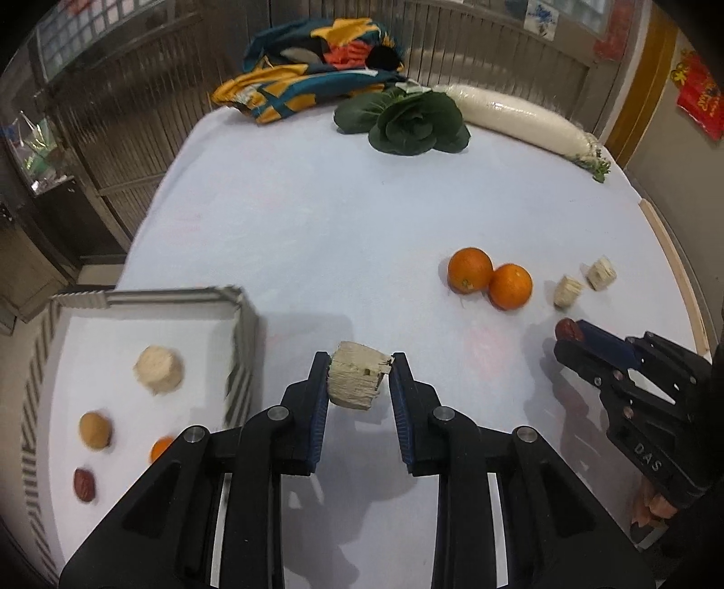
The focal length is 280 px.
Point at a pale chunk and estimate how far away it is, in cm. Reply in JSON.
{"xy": [358, 376], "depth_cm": 10.5}
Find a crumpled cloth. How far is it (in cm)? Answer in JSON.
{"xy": [312, 68], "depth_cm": 30.1}
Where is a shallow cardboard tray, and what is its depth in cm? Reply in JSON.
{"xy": [247, 326], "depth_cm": 15.4}
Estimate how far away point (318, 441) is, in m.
0.080
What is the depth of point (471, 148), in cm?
30.6
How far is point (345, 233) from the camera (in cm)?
21.9
